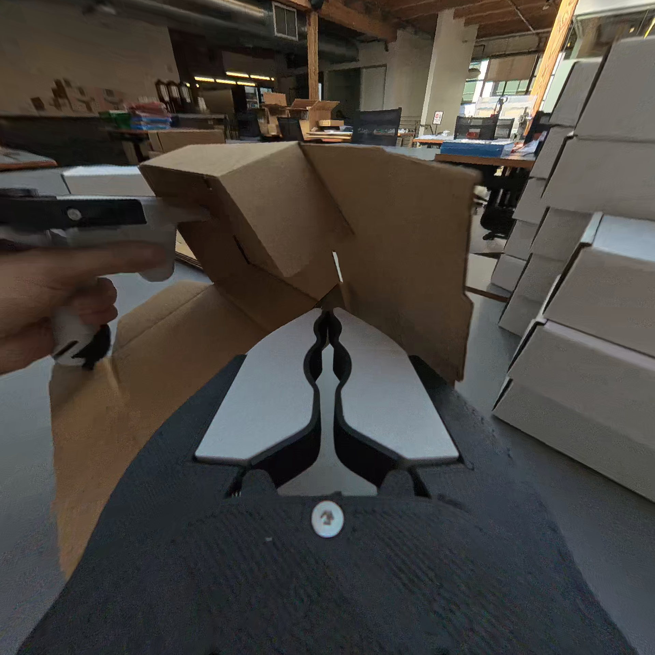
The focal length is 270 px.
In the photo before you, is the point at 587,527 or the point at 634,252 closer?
the point at 634,252

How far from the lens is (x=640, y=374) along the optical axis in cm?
16.5

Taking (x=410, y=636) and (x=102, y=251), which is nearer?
(x=410, y=636)

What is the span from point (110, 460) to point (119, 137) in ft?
17.163

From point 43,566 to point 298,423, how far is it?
0.724ft

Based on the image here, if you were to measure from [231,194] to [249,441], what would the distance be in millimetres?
82

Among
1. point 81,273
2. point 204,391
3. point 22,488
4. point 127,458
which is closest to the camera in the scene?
point 204,391

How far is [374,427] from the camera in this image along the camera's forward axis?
0.071 metres

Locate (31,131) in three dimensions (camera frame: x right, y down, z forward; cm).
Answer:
(-471.2, -312.6, 437.5)

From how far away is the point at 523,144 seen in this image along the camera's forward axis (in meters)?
1.796

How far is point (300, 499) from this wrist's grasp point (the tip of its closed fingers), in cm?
10.1

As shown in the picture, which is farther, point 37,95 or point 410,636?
point 37,95

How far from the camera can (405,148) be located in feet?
6.730

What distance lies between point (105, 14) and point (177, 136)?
24.932 feet

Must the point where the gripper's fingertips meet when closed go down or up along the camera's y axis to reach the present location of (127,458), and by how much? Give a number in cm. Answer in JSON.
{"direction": "down", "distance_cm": 7.5}

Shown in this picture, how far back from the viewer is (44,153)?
450.1cm

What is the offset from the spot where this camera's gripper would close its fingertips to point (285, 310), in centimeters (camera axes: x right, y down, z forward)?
(-3.1, -0.5, 5.4)

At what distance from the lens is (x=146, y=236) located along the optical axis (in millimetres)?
194

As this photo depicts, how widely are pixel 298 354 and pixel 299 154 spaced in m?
0.078

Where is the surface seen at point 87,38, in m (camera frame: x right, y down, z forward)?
(-4.117, -4.967, 4.721)

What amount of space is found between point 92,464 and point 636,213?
1.351 ft

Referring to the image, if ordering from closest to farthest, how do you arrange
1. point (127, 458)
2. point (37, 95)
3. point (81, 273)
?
point (127, 458) < point (81, 273) < point (37, 95)

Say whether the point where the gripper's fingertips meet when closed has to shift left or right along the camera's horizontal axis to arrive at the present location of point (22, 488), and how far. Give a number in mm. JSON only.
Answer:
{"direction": "left", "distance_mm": 221}

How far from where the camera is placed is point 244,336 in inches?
7.49

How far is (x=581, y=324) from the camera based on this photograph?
18.2 centimetres

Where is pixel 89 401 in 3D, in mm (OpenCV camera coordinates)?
(-157, 49, 181)

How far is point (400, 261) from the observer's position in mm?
102
